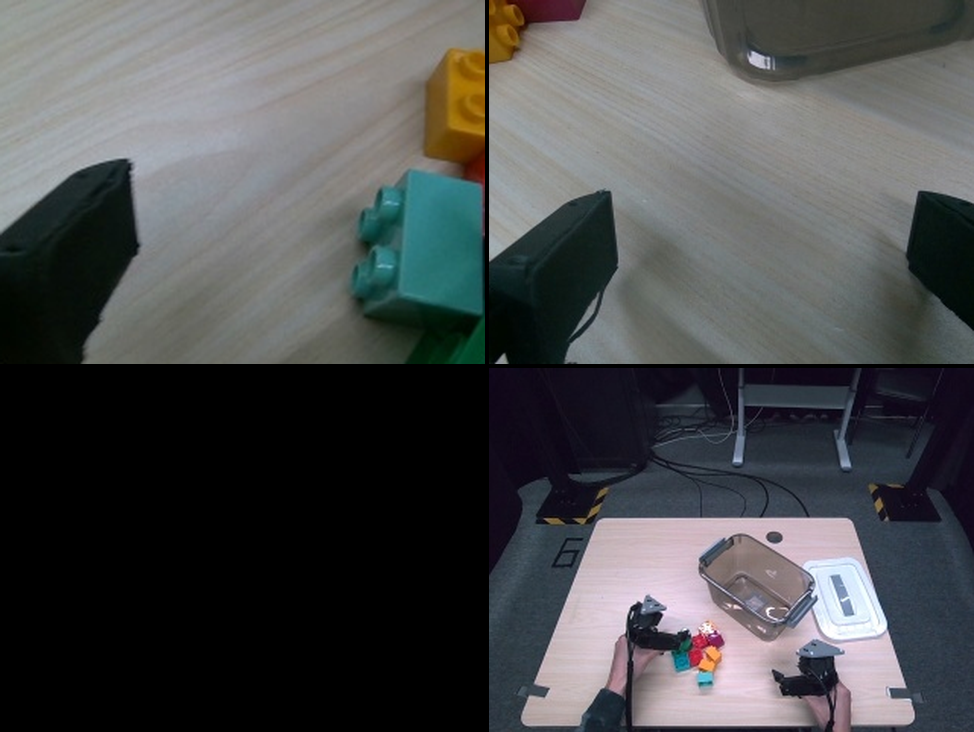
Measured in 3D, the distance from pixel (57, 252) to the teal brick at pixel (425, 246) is 7.7 centimetres.
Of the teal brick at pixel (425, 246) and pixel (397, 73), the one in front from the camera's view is the teal brick at pixel (425, 246).
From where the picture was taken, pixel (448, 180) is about 10.6 centimetres away.
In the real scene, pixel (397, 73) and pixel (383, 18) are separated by 2.6 centimetres, point to point.
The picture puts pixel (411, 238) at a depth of 10.0 centimetres.
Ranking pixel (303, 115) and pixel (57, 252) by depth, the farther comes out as pixel (303, 115).
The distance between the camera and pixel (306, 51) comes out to 15.8 centimetres.
